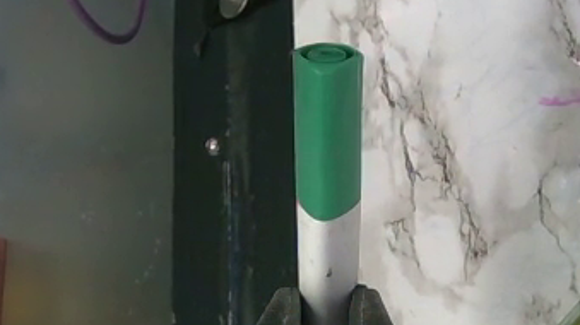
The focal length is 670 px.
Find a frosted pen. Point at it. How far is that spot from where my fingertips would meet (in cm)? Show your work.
Where the fingertips would meet: pixel (331, 306), depth ~ 14.9 cm
Frosted pen: pixel (325, 69), depth ~ 11.1 cm
Ahead = object depth - fingertip depth = 11.1 - 14.9 = -3.8 cm
Right of the fingertips ~ 0.1 cm
Down from the fingertips ~ -4.4 cm
Total distance = sqrt(ahead**2 + right**2 + down**2) = sqrt((-3.8)**2 + 0.1**2 + (-4.4)**2) = 5.8 cm
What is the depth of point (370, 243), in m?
0.35
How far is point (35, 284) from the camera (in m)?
0.60
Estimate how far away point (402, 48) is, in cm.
35.3
